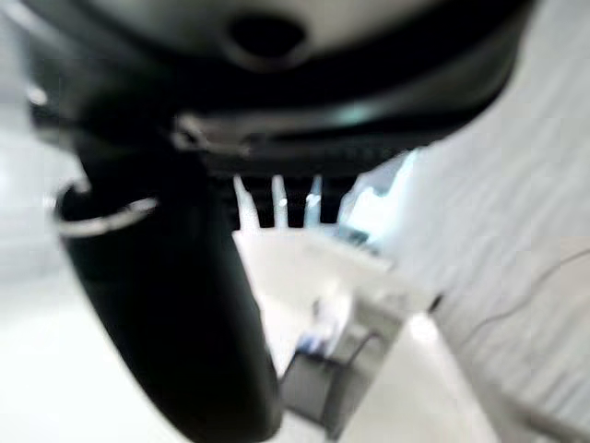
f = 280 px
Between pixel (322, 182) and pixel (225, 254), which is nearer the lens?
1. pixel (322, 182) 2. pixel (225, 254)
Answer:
2
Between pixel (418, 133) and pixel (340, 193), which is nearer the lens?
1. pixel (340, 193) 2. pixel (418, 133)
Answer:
2
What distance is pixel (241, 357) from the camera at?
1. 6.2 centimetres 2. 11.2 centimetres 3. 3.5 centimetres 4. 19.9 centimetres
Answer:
1
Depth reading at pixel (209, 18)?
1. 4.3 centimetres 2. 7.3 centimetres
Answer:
1
